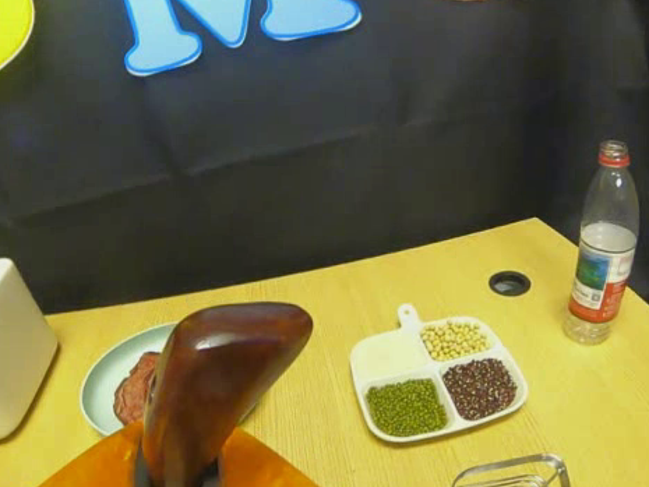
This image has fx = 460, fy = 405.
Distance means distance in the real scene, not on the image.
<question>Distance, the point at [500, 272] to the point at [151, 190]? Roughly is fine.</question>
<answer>51 cm</answer>
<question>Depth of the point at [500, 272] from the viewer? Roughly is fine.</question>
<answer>56 cm</answer>
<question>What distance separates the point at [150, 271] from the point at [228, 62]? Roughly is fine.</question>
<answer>39 cm</answer>
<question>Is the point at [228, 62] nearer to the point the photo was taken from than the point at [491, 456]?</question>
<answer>no</answer>
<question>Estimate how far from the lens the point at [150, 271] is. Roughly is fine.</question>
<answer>67 cm</answer>
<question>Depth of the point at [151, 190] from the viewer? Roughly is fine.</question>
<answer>62 cm</answer>
